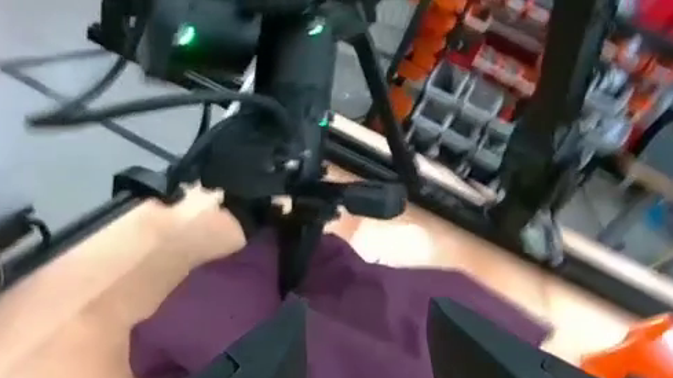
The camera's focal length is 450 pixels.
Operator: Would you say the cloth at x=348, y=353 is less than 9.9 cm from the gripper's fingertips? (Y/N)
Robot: N
